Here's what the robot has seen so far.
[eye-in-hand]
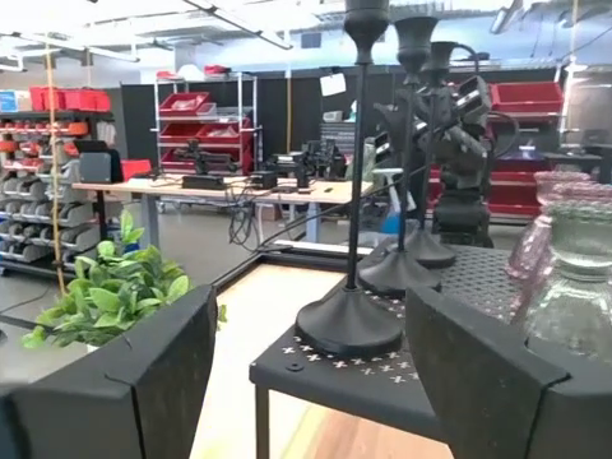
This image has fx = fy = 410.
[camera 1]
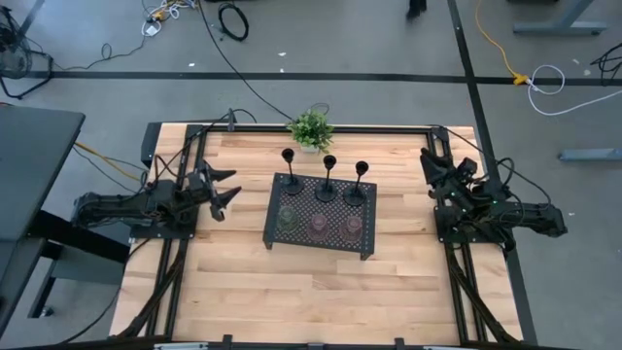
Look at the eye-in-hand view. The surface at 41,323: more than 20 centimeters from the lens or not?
yes
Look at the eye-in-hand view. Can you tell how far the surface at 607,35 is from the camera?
409 centimeters
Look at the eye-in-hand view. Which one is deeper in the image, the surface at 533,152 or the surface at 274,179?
the surface at 533,152
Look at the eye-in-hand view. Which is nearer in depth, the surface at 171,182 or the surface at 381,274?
the surface at 381,274
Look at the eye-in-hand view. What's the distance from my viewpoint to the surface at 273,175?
236 centimeters
